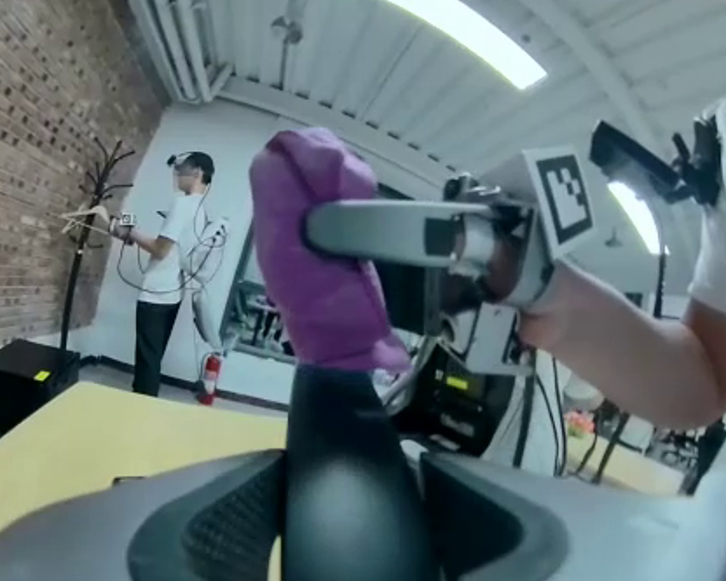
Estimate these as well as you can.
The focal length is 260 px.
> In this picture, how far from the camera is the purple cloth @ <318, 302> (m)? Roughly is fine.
0.14m.
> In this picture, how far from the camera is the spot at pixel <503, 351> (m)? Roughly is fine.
0.17m.
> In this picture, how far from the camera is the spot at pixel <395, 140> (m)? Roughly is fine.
2.43m.
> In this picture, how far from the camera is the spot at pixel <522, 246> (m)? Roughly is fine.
0.14m.
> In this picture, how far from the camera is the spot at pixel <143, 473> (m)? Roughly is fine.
0.27m.
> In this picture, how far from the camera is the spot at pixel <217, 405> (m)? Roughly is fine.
1.92m.
